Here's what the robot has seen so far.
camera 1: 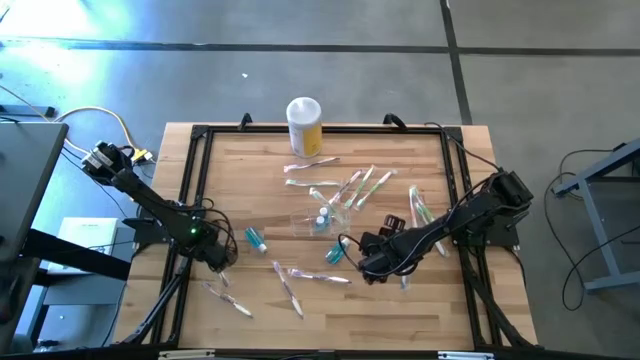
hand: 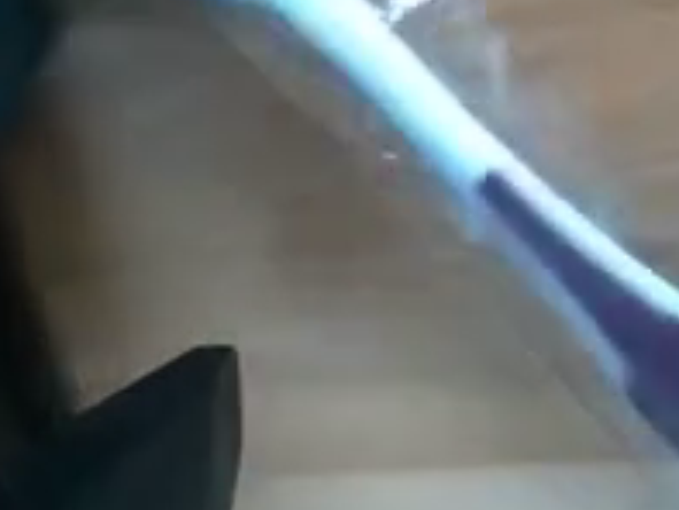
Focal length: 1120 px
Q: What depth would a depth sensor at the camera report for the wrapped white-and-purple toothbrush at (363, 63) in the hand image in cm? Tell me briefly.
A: Somewhere near 9.7 cm.
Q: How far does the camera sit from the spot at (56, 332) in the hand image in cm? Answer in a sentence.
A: The camera is 12.2 cm from the spot at (56, 332) in the hand image.
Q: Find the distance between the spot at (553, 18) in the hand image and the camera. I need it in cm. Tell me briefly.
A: About 9.9 cm from the camera.
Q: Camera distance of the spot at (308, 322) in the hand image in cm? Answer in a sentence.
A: The depth is 11.7 cm.
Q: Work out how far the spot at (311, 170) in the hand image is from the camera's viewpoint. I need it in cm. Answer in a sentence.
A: The spot at (311, 170) in the hand image sits about 10.9 cm away.
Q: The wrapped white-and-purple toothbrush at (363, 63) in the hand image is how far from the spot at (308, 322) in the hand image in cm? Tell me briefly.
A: Looks like 3.2 cm.
